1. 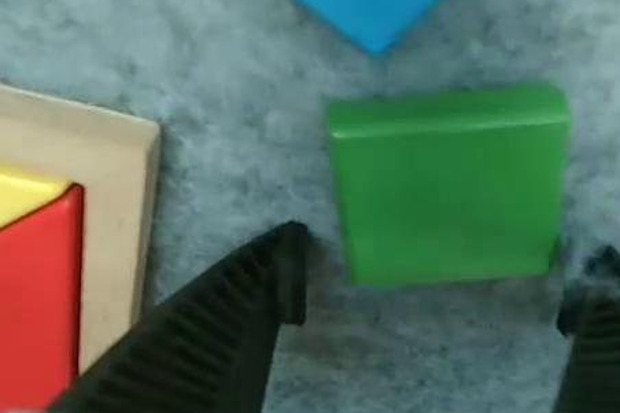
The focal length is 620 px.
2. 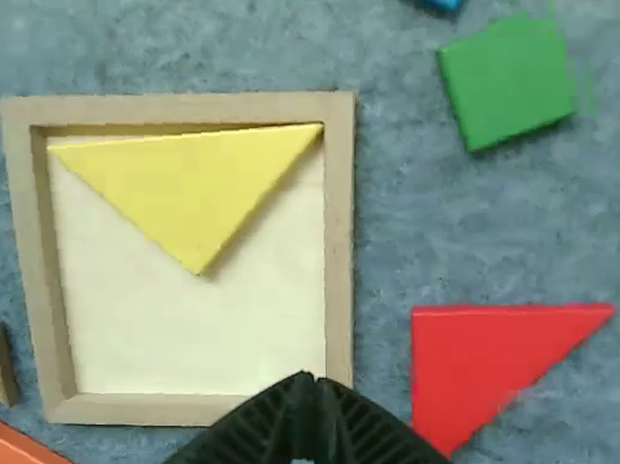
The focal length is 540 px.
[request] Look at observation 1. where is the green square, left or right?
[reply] Right
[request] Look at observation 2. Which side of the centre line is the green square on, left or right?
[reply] Right
